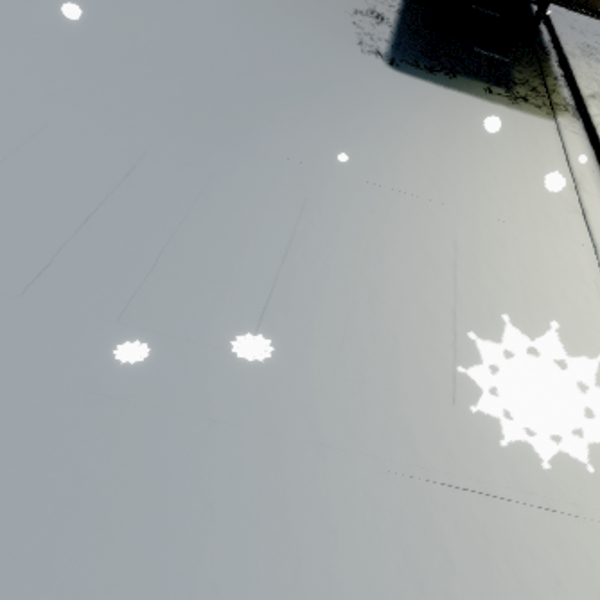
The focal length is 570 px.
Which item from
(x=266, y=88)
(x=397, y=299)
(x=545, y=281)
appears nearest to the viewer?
(x=397, y=299)

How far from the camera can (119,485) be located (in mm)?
3138

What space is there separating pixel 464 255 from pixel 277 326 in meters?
1.94

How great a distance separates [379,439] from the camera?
3.52 meters

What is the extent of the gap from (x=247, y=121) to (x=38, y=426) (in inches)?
145

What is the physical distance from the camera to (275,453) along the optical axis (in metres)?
3.36

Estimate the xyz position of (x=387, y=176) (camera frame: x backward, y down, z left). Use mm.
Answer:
(-5645, -1241, -896)

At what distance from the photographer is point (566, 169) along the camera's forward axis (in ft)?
21.5

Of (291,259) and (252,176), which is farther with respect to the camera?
(252,176)

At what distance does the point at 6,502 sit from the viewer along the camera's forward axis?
3.03 m

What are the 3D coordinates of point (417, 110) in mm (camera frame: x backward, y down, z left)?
(-6906, -2368, -1484)

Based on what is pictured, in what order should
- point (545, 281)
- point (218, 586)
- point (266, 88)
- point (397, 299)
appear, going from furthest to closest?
1. point (266, 88)
2. point (545, 281)
3. point (397, 299)
4. point (218, 586)

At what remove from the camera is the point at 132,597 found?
279cm

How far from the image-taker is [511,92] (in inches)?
314

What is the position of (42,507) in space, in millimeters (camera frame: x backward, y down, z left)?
(-3027, 968, 1174)

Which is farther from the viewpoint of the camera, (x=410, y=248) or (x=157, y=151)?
(x=157, y=151)

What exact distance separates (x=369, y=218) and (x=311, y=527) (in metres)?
2.84

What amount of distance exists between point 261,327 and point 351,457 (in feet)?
3.59

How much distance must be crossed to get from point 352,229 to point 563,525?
2.80m

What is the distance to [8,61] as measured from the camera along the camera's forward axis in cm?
586

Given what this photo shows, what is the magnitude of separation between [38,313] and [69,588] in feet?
5.44

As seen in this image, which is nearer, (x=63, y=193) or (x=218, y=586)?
(x=218, y=586)

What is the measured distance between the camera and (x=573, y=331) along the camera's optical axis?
14.7 feet
